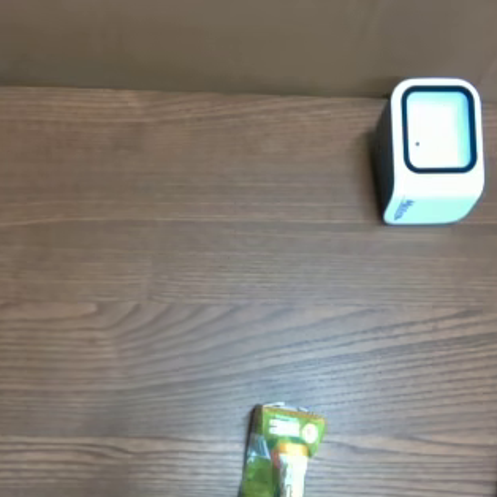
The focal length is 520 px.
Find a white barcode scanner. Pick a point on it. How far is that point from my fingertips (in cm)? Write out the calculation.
Where the fingertips would meet: at (228, 468), depth ≈ 9.5 cm
White barcode scanner: at (428, 152), depth ≈ 48.5 cm
Ahead = object depth - fingertip depth = 48.5 - 9.5 = 39.0 cm
Right of the fingertips ≈ 18.5 cm
Down from the fingertips ≈ -16.1 cm
Total distance = sqrt(ahead^2 + right^2 + down^2) = sqrt(39.0^2 + 18.5^2 + (-16.1)^2) = 46.1 cm
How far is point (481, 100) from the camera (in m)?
0.599
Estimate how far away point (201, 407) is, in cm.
45.9
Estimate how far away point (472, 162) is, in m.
0.487
